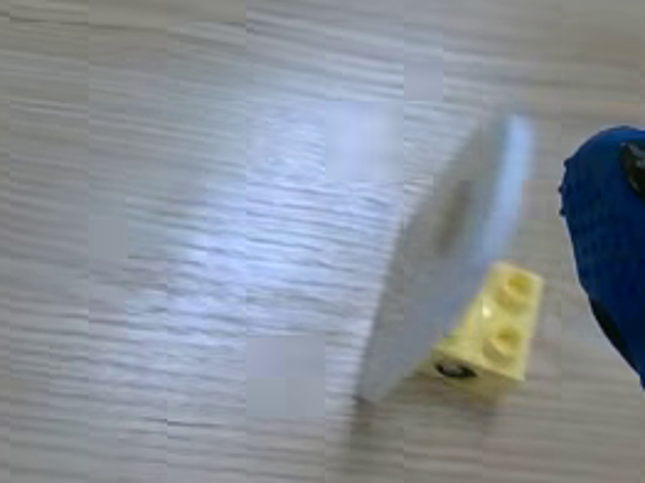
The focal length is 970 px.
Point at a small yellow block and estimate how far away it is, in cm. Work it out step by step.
Position in the image: (493, 326)
Endpoints: (476, 374), (502, 262)
Size in pixels = sqrt((502 - 476)**2 + (374 - 262)**2) = 115 px
Actual size ~ 3.2 cm
Distance from the camera = focal length * actual size / size in pixels = 970 * 3.2 / 115 = 27.0 cm
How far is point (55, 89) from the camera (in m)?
0.299
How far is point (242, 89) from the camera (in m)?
0.311
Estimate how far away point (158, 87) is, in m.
0.306
